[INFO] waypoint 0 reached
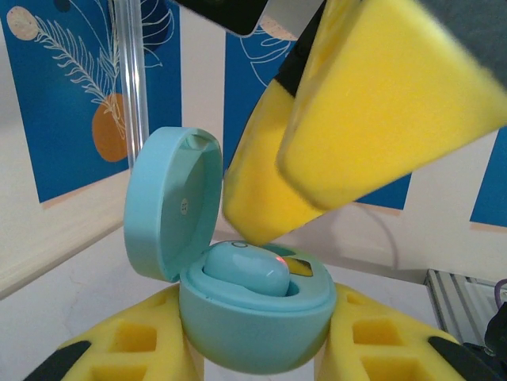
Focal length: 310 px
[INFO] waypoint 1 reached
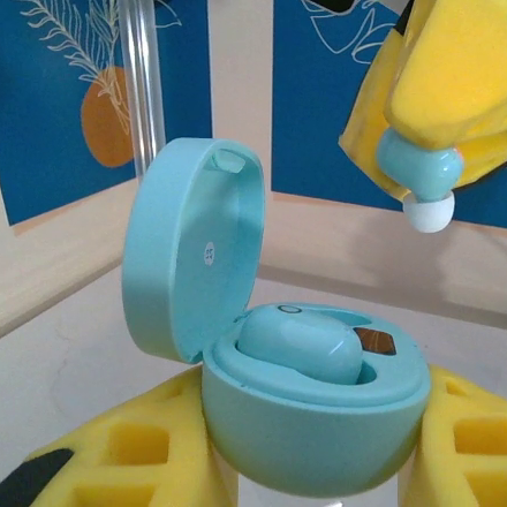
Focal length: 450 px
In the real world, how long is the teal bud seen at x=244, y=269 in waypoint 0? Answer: 0.9 in.
